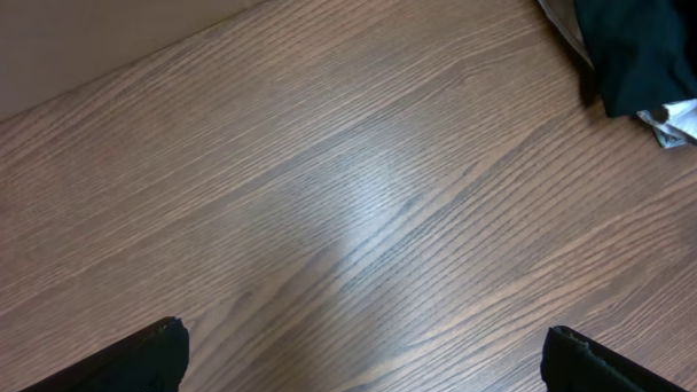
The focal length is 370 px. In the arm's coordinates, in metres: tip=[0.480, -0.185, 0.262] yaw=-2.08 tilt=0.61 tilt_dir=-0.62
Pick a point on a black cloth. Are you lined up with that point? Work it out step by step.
Black cloth: at (658, 41)
Going straight down, the gripper lands at: (344, 284)
Offset right in the image ≈ 0.270 m
Offset up in the image ≈ 0.215 m
Image right, in the arm's axes = (cos(yaw), sin(yaw)) = (cos(-2.08), sin(-2.08)) = (-0.487, -0.873)
Image up, in the arm's axes = (-sin(yaw), cos(yaw)) = (0.873, -0.487)
Move = offset right * image right + offset up * image up = 0.270 * (-0.487, -0.873) + 0.215 * (0.873, -0.487) = (0.056, -0.340) m
Target = tip + move = (0.480, -0.185) + (0.056, -0.340) = (0.536, -0.525) m
Length of the move = sqrt(0.056^2 + (-0.340)^2) = 0.345 m
Lined up (within 0.02 m)? 0.345 >= 0.02, so no
